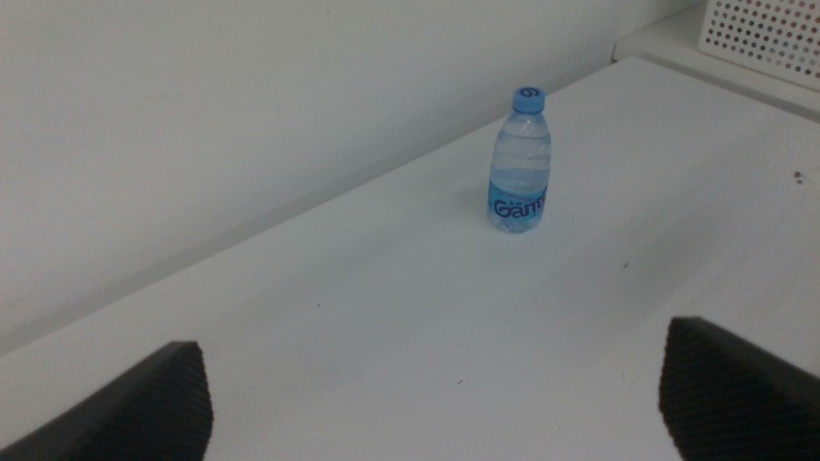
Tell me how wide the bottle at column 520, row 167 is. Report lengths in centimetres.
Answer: I'd say 6.1 cm.
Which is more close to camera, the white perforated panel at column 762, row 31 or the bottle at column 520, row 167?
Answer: The bottle is nearer.
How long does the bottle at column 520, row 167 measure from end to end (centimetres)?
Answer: 15.7 cm end to end.
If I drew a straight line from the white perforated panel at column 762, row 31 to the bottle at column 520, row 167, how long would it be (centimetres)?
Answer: The distance is about 56.2 cm.
